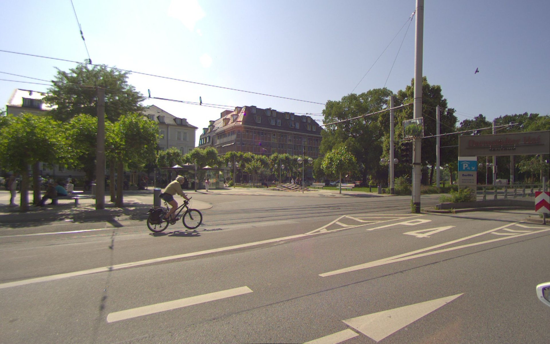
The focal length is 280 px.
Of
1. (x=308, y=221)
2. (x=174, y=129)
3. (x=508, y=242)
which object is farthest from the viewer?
(x=174, y=129)

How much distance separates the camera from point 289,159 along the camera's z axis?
2409 inches

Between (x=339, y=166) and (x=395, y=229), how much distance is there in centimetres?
2276

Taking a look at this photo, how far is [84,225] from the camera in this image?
10.3 metres

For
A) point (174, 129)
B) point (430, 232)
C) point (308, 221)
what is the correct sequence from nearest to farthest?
point (430, 232), point (308, 221), point (174, 129)

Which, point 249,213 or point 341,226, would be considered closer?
point 341,226

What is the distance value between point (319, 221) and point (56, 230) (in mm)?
8876

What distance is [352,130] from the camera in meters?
54.2

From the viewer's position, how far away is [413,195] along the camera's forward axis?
13.8m

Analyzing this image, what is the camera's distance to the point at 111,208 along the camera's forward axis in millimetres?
14907

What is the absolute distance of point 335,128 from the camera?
5766 cm

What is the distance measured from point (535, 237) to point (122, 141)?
17.4 meters

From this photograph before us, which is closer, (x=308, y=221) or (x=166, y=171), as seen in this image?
(x=308, y=221)

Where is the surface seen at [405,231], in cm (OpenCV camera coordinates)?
(377, 162, 826)

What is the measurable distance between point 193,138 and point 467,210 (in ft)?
219

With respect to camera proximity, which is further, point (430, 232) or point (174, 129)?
point (174, 129)

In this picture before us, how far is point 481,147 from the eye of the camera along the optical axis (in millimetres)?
16345

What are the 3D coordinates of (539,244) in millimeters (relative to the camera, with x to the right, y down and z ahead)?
(6133, 1587, 6598)

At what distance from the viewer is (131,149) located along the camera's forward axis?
14828 millimetres

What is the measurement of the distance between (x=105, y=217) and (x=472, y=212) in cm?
1674

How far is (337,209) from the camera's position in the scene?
1483cm

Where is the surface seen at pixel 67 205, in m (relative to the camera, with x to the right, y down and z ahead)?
(-12.18, 1.73, 16.36)

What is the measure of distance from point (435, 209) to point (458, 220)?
386cm
